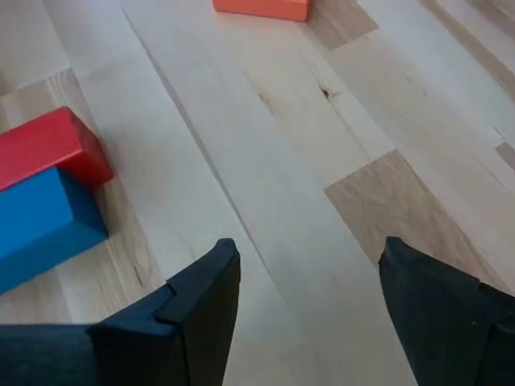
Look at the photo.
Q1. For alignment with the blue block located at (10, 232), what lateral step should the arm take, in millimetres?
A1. 119 left

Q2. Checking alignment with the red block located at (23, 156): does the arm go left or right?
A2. left

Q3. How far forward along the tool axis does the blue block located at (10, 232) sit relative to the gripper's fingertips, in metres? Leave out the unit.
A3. 0.030

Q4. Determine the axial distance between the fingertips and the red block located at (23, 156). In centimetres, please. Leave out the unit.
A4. 5.3

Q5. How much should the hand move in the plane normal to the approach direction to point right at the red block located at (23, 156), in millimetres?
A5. 123 left and 20 up

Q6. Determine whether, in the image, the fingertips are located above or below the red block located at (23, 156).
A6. below

